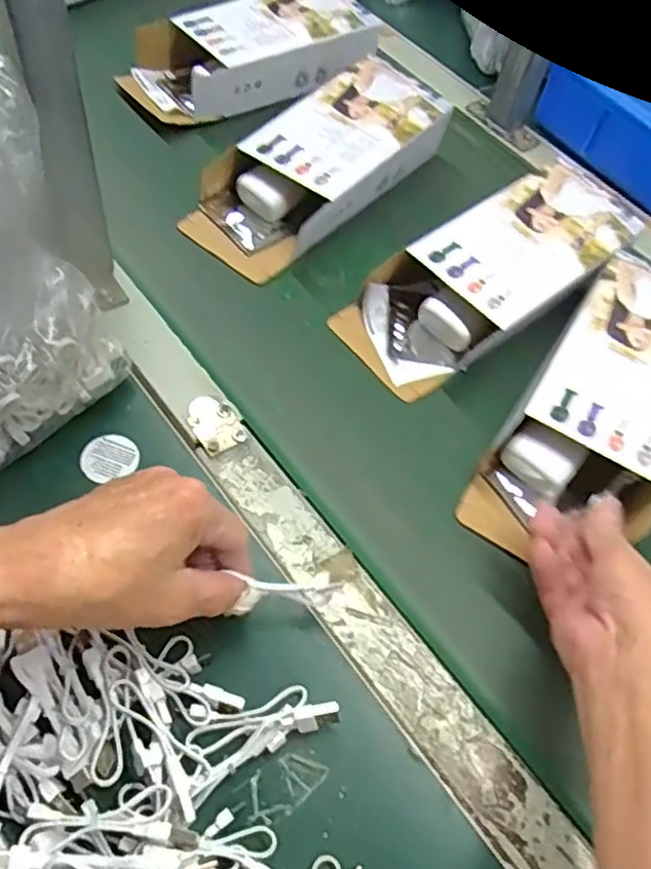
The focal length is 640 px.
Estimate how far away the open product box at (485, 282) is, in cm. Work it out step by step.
Opposite edges: (361, 361), (607, 188)
True span ~ 23.7 cm
Span in pixels = sqrt((607 - 361)**2 + (361 - 188)**2) = 301 px
Depth = focal length * true span / span in pixels = 640 * 23.7 / 301 = 50.4 cm
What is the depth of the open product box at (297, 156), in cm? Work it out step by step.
Opposite edges: (203, 248), (423, 83)
True span ~ 23.6 cm
Span in pixels = sqrt((423 - 203)**2 + (248 - 83)**2) = 275 px
Depth = focal length * true span / span in pixels = 640 * 23.6 / 275 = 54.9 cm
